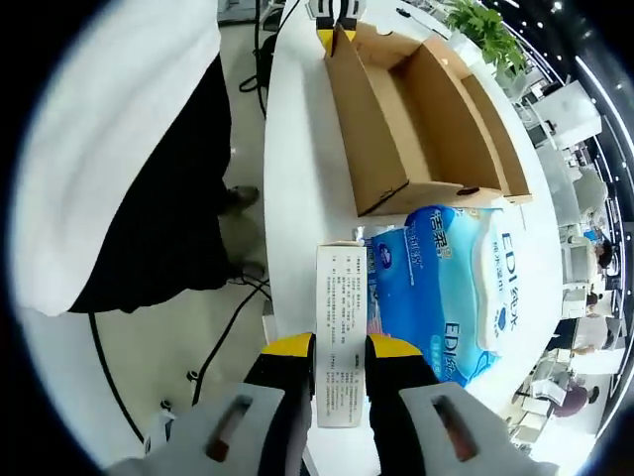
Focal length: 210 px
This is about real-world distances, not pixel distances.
**What's the straight distance from the spot at <411, 92> over to the spot at <339, 171>? Tell me briefly.**
Roughly 22.9 centimetres in a straight line.

**Is the spot at <339, 171> or is the spot at <426, 225> the farther one from the camera? Tell me briefly.**
The spot at <339, 171> sits farther back.

**How far from the camera would you say the spot at <424, 342> is? Tell me briefly.**
Its depth is about 13.4 centimetres.

